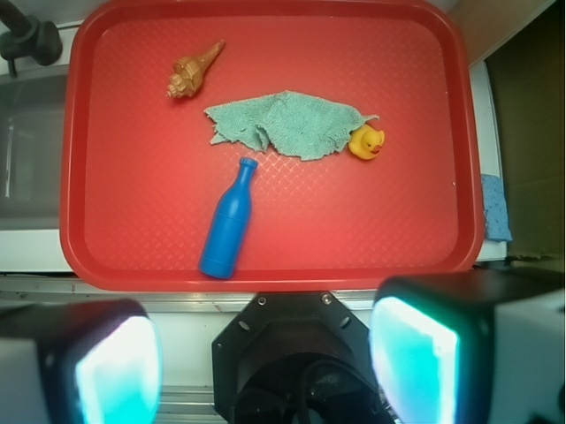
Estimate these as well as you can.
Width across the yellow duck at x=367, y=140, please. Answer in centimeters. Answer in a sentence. The width of the yellow duck at x=367, y=140 is 3.0 centimeters.
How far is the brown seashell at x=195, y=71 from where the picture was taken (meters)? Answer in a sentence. The distance between the lens and the brown seashell at x=195, y=71 is 0.267 meters.
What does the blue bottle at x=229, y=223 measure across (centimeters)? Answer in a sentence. Measured across, the blue bottle at x=229, y=223 comes to 3.0 centimeters.
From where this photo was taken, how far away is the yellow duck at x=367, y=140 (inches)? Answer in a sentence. The z-distance from the camera to the yellow duck at x=367, y=140 is 10.4 inches.
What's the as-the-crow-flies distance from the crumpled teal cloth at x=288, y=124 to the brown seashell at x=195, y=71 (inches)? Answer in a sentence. The straight-line distance between the crumpled teal cloth at x=288, y=124 and the brown seashell at x=195, y=71 is 4.0 inches.
